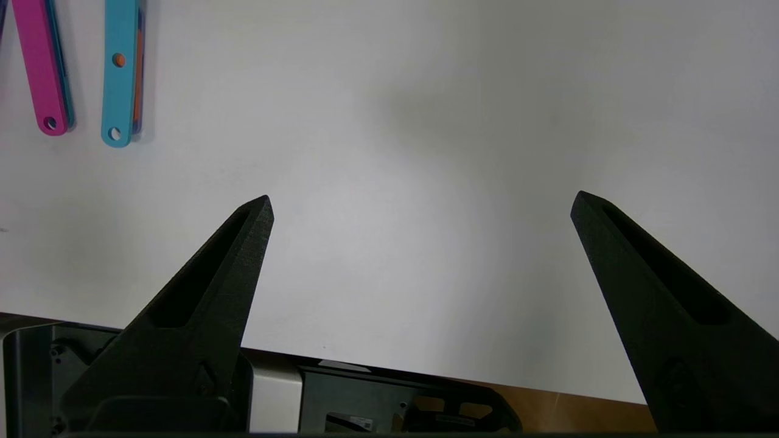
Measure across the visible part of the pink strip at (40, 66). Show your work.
True size ≈ 2.1 cm
Edges: (26, 69), (56, 64)
Apparent size = √((56 - 26)² + (69 - 64)²) = 30 px
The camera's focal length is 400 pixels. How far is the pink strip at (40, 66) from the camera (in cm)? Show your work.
Depth = focal length · true size / apparent size = 400 · 2.1 / 30 = 28.0 cm
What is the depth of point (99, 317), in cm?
32.0
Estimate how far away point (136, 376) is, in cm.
6.7
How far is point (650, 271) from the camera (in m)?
0.09
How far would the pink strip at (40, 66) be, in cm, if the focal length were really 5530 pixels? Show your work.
Depth = focal length · true size / apparent size = 5530 · 2.1 / 30 = 387.1 cm
